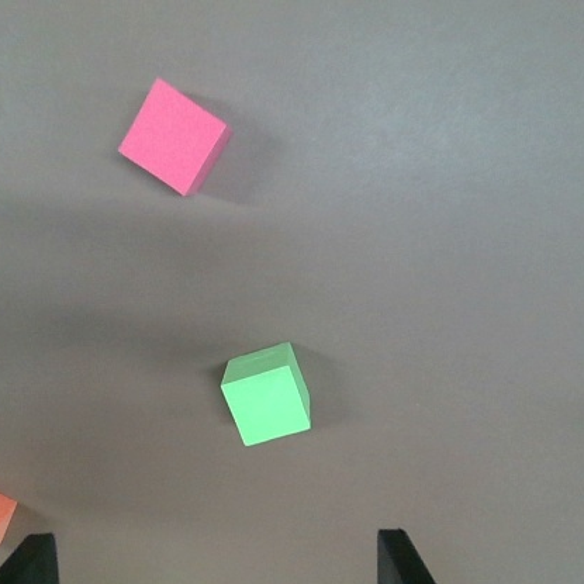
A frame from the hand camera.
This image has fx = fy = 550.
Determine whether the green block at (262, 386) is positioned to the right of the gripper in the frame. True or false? True.
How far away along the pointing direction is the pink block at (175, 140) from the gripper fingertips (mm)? 257
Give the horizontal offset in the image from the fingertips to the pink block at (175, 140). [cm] left 4.6
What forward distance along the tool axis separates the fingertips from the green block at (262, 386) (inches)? 11.1
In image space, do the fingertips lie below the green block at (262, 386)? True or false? True.
